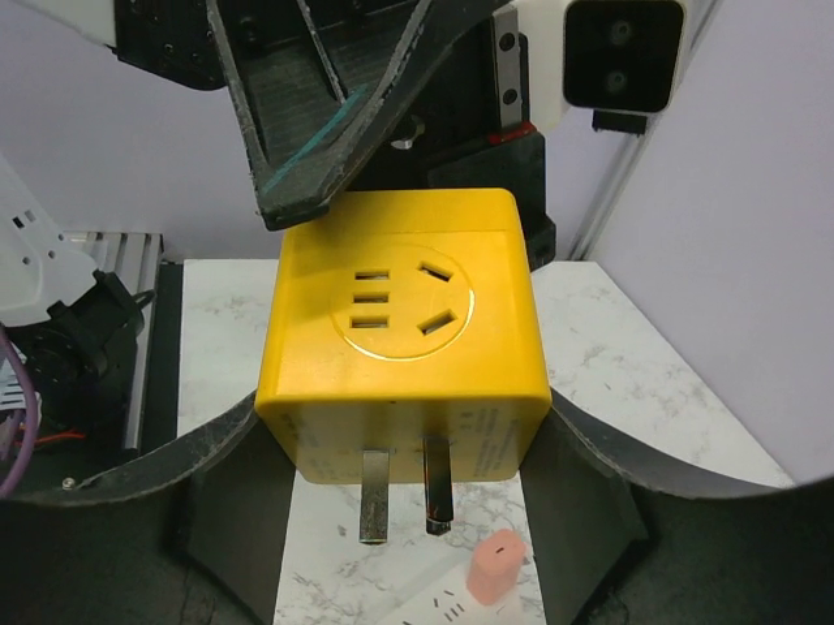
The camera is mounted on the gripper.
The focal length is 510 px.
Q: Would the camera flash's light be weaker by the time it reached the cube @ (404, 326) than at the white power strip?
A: no
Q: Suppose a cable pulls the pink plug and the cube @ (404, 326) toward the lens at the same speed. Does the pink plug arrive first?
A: no
